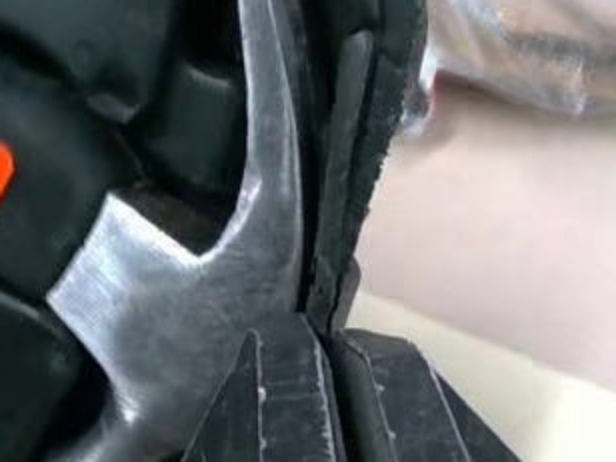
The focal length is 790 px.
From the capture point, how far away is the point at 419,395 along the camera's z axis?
3.19 inches

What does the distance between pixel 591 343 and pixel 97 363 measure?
17.5 cm

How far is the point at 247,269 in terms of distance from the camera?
0.365ft

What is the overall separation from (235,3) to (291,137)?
0.02 m

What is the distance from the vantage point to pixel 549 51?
341mm

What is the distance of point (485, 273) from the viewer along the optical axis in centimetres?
27.1

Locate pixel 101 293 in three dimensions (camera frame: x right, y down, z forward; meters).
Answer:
(-0.031, 0.009, 0.117)

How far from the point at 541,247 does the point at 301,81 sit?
0.20 m

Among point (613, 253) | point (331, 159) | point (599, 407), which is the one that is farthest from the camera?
point (613, 253)

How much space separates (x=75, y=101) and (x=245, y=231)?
3.1 centimetres

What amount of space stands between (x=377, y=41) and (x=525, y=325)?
173mm

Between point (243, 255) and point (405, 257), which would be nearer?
point (243, 255)

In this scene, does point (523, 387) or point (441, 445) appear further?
point (523, 387)

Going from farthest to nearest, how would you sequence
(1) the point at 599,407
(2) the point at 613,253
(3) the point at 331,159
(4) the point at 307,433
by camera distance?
(2) the point at 613,253
(1) the point at 599,407
(3) the point at 331,159
(4) the point at 307,433

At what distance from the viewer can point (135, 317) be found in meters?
0.12

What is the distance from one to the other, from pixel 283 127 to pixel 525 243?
201 millimetres

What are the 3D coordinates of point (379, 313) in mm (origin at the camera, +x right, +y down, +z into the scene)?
(22, 25, 246)

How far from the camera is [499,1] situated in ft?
1.13

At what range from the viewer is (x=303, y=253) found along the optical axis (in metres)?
0.11

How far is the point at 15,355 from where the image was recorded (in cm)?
13.0

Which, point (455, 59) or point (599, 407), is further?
point (455, 59)

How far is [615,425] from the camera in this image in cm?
22.5

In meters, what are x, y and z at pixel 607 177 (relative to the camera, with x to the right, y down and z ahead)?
(0.122, -0.021, 0.333)
